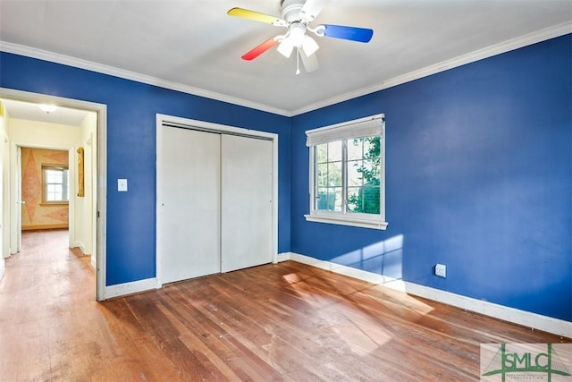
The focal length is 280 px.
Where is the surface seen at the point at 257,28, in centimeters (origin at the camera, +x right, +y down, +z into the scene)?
(-22, -128, 223)

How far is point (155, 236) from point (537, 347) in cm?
364

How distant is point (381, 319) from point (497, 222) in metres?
1.37

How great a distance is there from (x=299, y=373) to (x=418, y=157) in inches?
95.9

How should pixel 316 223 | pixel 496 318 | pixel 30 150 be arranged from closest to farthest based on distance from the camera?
pixel 496 318, pixel 316 223, pixel 30 150

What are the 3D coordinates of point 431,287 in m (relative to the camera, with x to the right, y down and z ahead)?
(1.53, 1.01, 2.98)

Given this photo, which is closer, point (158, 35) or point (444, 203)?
point (158, 35)

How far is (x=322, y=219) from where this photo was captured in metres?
4.16

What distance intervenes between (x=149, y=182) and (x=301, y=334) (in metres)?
2.34

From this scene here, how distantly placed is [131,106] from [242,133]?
146 cm

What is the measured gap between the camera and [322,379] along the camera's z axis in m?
1.74

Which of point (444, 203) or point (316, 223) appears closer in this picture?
point (444, 203)

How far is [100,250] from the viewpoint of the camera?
2.96 meters

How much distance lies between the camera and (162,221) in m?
3.39

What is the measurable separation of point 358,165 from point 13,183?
5.86 meters

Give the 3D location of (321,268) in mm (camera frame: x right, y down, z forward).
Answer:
(517, 1139, 4156)

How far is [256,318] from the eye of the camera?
2.58 meters

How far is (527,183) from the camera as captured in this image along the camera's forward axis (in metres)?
2.40

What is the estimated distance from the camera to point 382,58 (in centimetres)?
277

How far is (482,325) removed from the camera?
2.42m

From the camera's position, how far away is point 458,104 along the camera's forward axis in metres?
2.80

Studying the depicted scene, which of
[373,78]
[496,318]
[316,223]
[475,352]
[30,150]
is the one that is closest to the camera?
[475,352]

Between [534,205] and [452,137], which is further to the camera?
[452,137]
